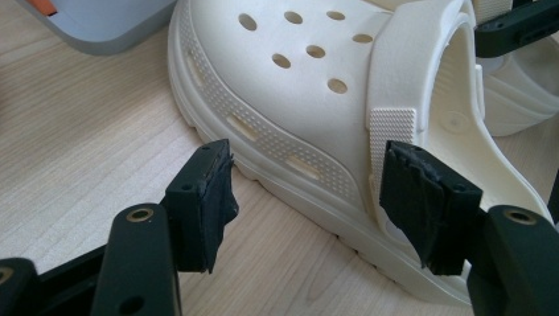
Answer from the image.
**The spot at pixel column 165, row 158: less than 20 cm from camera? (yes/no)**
Yes

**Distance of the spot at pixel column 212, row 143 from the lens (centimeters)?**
The camera is 10.2 cm from the spot at pixel column 212, row 143.

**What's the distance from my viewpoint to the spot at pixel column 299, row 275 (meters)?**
Around 0.161 m.

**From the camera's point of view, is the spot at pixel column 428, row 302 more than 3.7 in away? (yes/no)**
Yes

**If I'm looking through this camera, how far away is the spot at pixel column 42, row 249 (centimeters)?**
That's 13.0 cm.

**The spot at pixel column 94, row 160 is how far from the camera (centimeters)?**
Approximately 14.8 cm.

